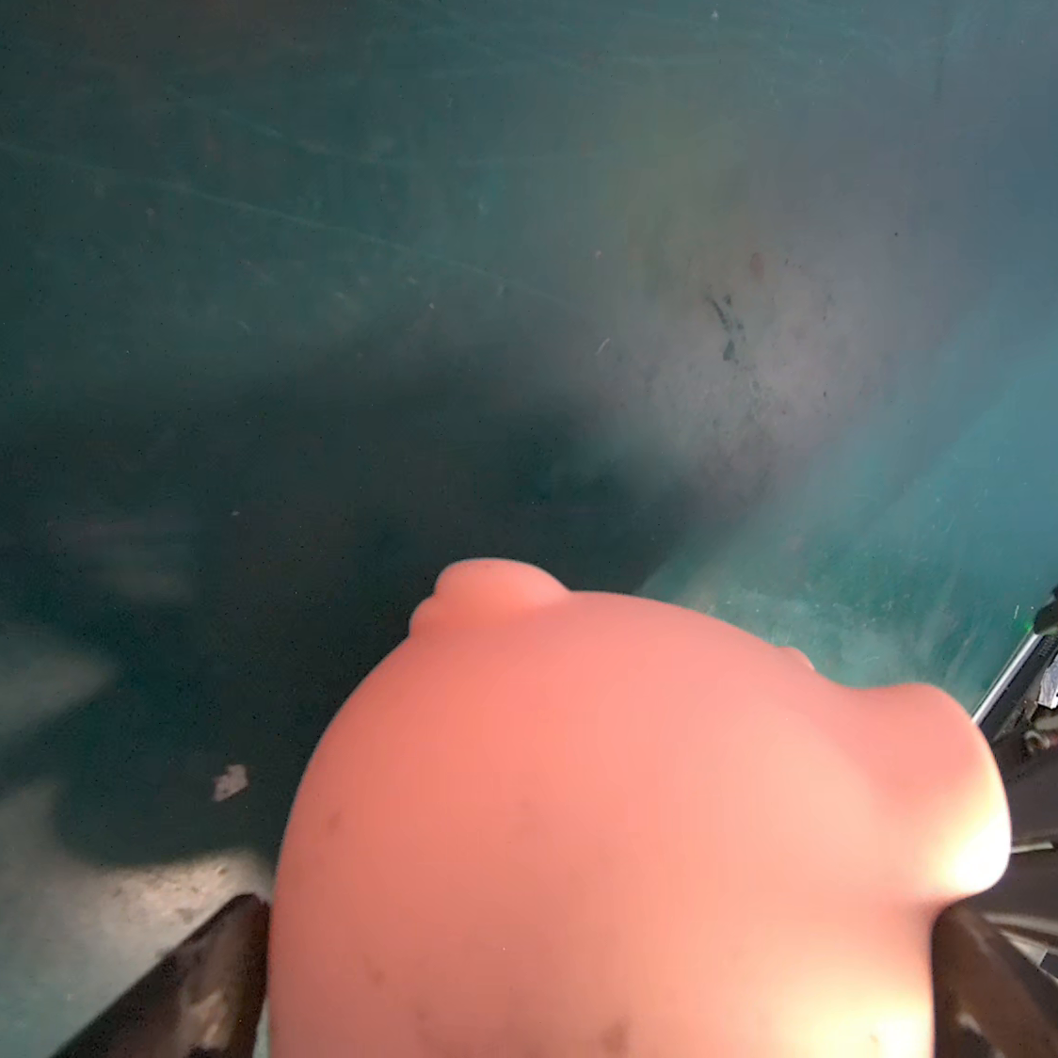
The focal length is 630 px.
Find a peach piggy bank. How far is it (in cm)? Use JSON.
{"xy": [632, 843], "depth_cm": 7.4}
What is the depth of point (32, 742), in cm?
9.7
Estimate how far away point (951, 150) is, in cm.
20.4
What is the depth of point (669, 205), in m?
0.144
